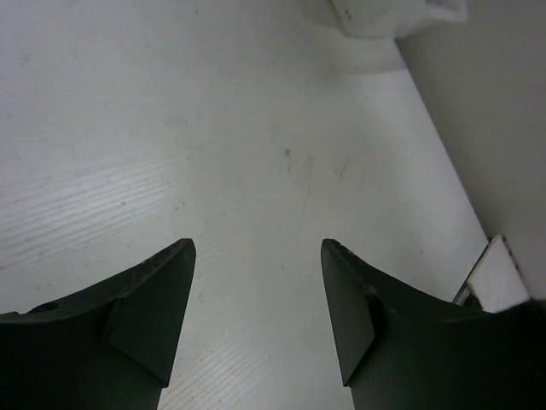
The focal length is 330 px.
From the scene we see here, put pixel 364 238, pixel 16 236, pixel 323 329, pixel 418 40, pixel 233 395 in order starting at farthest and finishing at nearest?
pixel 418 40 → pixel 364 238 → pixel 323 329 → pixel 233 395 → pixel 16 236

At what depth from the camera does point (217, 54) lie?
0.316 m

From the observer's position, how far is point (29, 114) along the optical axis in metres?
0.206

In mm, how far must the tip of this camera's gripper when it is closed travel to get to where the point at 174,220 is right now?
115

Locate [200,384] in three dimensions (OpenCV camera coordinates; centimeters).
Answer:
(-4.5, 11.9, 22.5)

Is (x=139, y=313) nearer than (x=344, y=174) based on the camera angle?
Yes

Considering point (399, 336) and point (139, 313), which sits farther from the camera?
point (139, 313)

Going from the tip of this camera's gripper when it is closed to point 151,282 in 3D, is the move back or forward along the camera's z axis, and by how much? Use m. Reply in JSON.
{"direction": "back", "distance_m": 0.052}

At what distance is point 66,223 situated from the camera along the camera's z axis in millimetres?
202

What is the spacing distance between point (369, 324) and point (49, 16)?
0.926 ft

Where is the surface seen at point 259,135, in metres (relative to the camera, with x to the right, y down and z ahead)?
(-0.007, -0.072, 0.321)

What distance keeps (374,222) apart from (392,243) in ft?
0.121

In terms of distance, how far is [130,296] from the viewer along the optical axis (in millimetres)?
84

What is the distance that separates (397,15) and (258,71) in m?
0.210

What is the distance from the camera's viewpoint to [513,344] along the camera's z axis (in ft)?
0.122

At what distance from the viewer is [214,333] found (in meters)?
0.241

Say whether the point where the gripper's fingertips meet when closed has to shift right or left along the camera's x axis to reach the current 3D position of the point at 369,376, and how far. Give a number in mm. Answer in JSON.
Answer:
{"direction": "right", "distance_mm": 29}

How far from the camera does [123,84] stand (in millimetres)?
249

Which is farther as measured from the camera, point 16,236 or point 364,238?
point 364,238

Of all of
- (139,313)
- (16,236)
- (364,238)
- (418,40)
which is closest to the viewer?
(139,313)

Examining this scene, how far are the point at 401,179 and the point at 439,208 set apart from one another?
101 millimetres

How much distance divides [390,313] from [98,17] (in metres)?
0.293

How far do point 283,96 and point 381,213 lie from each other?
0.609 feet

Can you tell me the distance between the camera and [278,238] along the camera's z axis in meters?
0.301

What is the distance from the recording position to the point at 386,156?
45.6 cm

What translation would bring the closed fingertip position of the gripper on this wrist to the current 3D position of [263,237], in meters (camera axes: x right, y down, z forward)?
(0.002, 0.008, 0.141)

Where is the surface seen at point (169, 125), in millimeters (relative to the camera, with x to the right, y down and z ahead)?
(-77, -67, 264)
